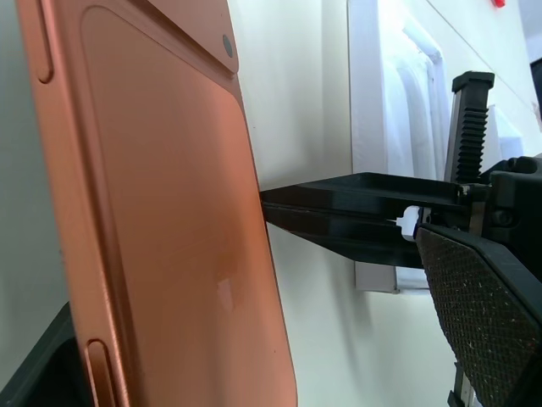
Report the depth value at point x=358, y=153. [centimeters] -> about 19.3 centimeters
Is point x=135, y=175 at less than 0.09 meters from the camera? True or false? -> true
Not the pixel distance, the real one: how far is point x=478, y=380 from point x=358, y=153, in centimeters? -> about 14.2 centimeters
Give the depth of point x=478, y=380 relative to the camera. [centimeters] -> about 6.9 centimeters
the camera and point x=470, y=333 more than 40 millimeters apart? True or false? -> true
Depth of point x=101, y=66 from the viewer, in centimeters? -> about 6.1 centimeters
